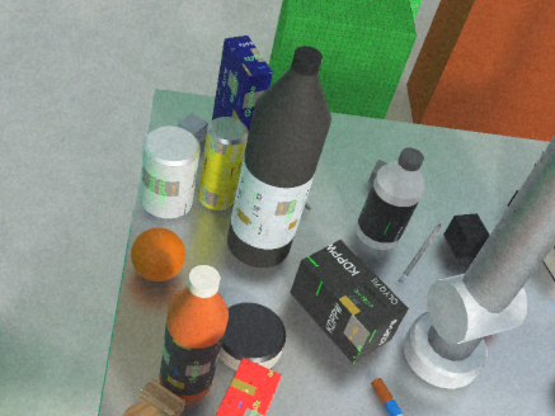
distance the box at (347, 301) and point (337, 345)
A) 7 centimetres
B) 13 centimetres
A)
In this image, which is closer: point (424, 400) or point (178, 93)?
A) point (424, 400)
B) point (178, 93)
A)
camera to the bottle at (280, 162) distance pls
A) 40 centimetres
B) 83 centimetres
B)
Along the viewing direction, how far away is the box at (347, 301)?
A) 87 centimetres
B) 175 centimetres
A)
From where the camera sits, does point (503, 161) lie nearer than point (337, 345)?
A) No
B) Yes
A)
Can you tell how far point (222, 175) is from the camera?
A) 97 centimetres
B) 521 centimetres
C) 297 centimetres
D) 169 centimetres
A)
Estimate the camera's range to point (234, 227).
A) 188 centimetres
B) 48 centimetres
C) 95 centimetres
D) 372 centimetres
C)
